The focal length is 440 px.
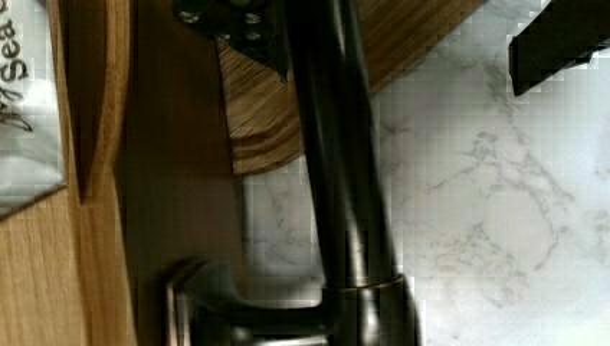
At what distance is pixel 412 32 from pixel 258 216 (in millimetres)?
109

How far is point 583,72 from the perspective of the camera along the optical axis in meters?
0.20

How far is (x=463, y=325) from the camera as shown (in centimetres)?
19.7

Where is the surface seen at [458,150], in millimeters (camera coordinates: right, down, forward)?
(66, -8, 200)

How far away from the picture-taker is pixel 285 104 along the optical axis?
0.20m

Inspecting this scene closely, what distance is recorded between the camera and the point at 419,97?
0.667 ft

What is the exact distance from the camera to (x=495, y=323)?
0.20 meters

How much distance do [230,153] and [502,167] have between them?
12.1 cm

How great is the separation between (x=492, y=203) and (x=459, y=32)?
79mm

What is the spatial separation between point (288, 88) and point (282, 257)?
78 mm

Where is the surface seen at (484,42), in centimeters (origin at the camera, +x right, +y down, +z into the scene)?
(7.8, -5.7, 20.1)

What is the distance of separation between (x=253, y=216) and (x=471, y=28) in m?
0.13

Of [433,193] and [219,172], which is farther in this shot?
[433,193]

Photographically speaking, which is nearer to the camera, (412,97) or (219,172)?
(219,172)

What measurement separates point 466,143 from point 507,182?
2.4 centimetres

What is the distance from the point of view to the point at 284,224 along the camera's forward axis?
0.21 meters

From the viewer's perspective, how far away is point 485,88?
7.88 inches

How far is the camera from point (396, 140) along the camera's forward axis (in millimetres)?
204

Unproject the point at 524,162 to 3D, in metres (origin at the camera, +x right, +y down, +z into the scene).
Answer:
(0.094, -0.003, 0.197)

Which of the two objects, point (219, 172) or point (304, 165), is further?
point (304, 165)

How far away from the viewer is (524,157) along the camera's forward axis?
0.20 meters
